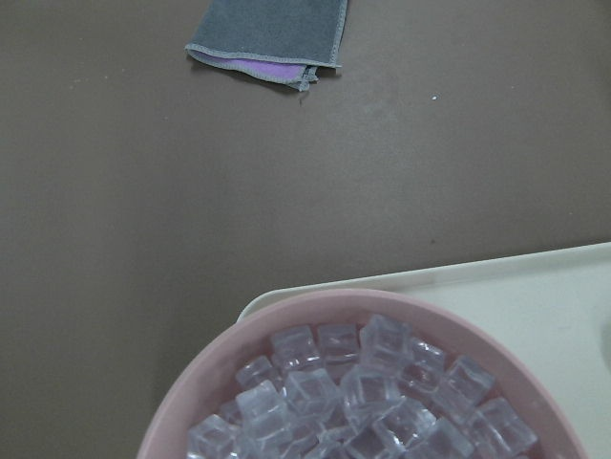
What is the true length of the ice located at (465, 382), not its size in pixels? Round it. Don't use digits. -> three centimetres
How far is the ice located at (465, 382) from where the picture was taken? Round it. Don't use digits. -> twenty-two centimetres
